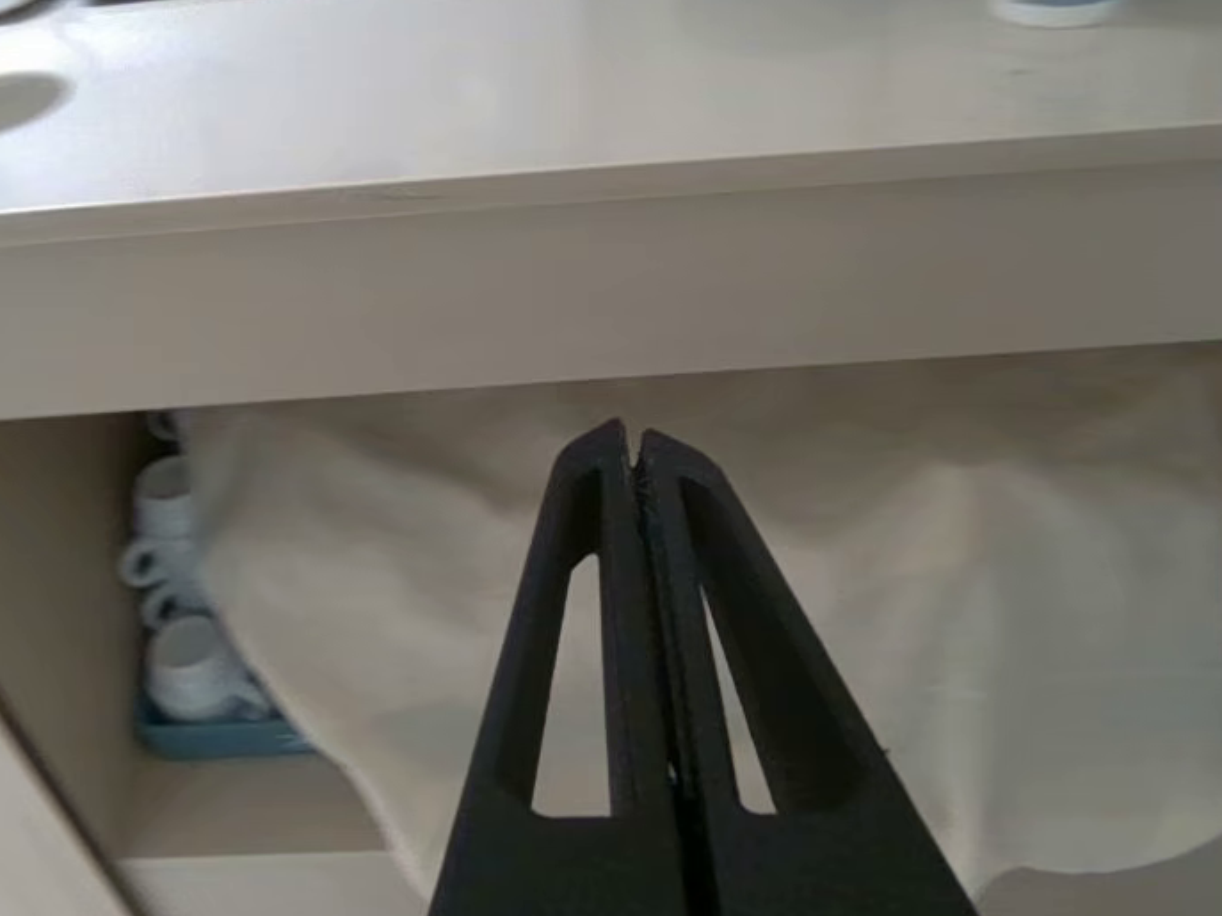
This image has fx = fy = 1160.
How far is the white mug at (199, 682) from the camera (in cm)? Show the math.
True span ≈ 7.8 cm
Edge pixels: (162, 627), (222, 717)
Span in the image = √((222 − 162)² + (717 − 627)²) = 108 px
Depth = focal length × true span / span in the image = 1160 × 7.8 / 108 = 83.8 cm
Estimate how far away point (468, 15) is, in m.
0.566
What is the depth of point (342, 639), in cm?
77.1
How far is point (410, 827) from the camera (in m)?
0.772
